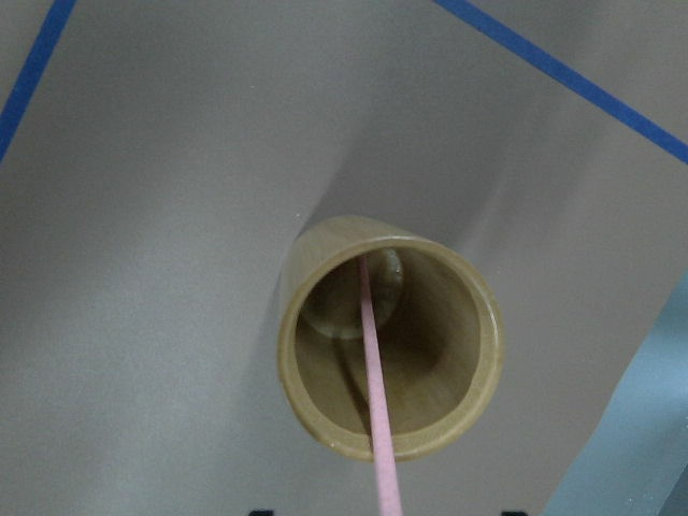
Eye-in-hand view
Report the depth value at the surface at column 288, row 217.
about 28.9 centimetres

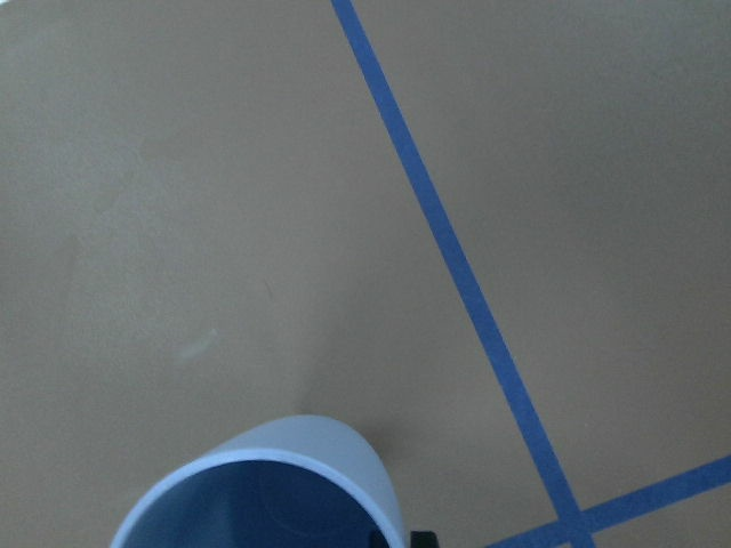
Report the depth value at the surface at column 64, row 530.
about 27.8 centimetres

